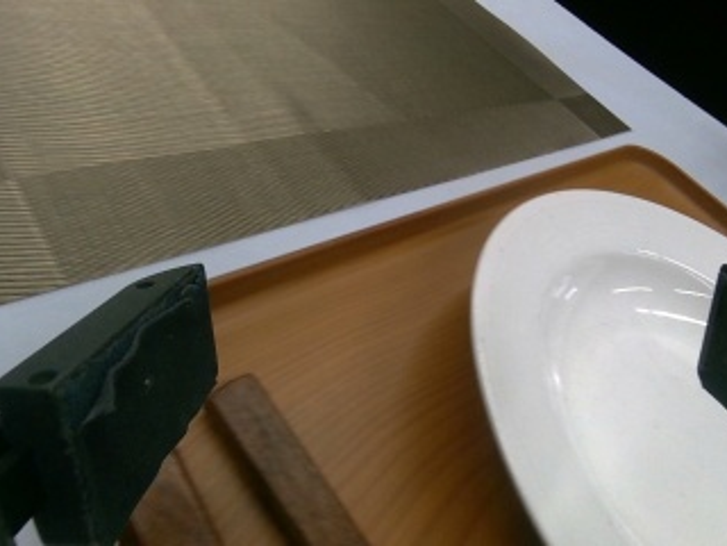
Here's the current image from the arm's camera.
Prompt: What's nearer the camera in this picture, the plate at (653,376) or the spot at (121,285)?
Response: the spot at (121,285)

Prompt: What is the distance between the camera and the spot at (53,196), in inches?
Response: 7.1 in

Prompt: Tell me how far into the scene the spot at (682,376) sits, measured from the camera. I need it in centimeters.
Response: 19.6 cm

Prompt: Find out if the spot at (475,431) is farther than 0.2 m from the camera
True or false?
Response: false

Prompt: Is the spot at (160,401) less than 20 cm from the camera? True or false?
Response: true

